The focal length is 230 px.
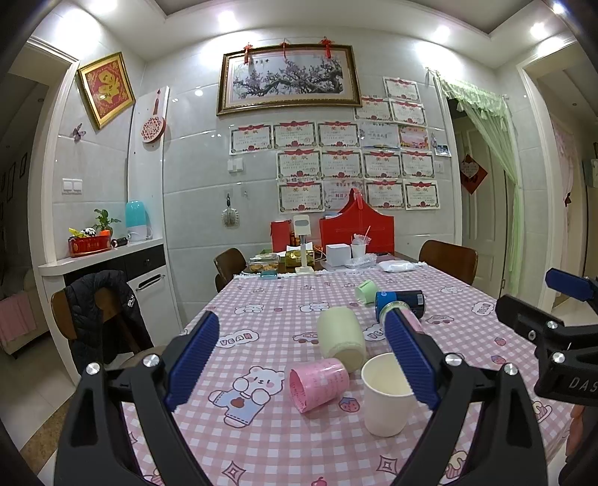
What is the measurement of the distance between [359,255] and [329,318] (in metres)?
0.714

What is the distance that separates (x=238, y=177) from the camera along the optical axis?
137.7 centimetres

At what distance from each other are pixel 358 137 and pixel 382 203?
0.459 m

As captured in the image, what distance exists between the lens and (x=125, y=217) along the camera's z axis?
50.83 inches

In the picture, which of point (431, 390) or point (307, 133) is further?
point (307, 133)

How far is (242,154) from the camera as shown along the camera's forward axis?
4.435 ft

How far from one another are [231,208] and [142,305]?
83.7 centimetres

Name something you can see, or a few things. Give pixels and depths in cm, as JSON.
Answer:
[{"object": "pink checked tablecloth", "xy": [262, 329], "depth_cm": 48.7}, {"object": "pink cup", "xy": [318, 383], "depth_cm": 24.3}, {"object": "white paper cup", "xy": [385, 396], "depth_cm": 17.1}, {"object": "pale yellow cup", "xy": [341, 337], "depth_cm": 32.3}]

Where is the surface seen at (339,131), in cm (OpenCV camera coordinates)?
(24.9, -76.9, 132.7)

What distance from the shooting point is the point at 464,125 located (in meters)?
1.743

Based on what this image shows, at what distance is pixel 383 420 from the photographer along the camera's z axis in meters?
0.181

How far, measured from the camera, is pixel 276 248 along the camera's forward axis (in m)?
1.285

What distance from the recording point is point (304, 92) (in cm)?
126.8

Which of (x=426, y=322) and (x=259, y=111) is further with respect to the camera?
(x=259, y=111)

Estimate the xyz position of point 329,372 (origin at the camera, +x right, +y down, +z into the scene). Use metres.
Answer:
(0.035, 0.153, 0.259)

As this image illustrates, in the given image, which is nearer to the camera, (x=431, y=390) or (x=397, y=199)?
(x=431, y=390)

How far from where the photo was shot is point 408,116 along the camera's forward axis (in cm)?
130.0

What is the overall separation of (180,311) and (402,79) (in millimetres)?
2430
